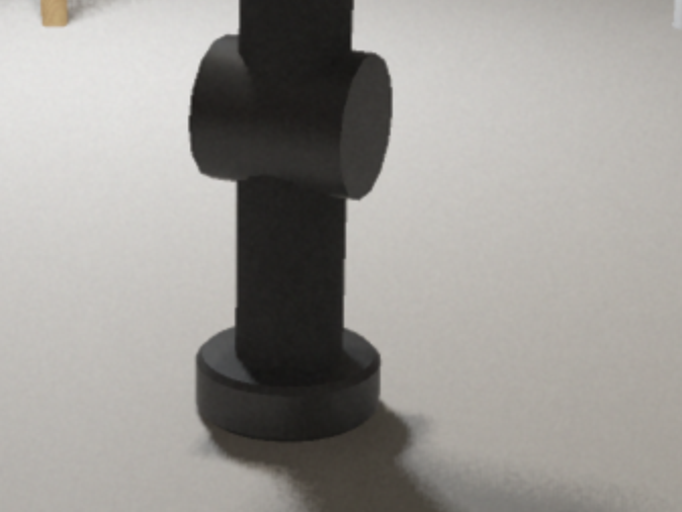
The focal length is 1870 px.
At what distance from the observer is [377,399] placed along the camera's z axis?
3.682ft

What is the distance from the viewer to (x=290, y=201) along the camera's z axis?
41.70 inches

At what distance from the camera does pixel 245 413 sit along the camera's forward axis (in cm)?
108.5

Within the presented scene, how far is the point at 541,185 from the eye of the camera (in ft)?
5.10

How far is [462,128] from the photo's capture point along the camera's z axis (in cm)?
170.4

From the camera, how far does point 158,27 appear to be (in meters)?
2.03

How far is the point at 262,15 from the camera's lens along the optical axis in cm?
103.0

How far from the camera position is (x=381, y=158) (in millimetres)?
1091

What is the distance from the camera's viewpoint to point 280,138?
103.5 centimetres
